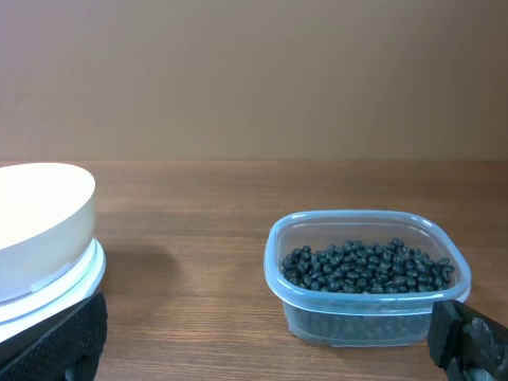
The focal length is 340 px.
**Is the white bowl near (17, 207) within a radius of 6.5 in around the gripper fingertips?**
No.

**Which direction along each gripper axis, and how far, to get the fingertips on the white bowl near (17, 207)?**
11.0 in left, 3.9 in down, 10.0 in forward.

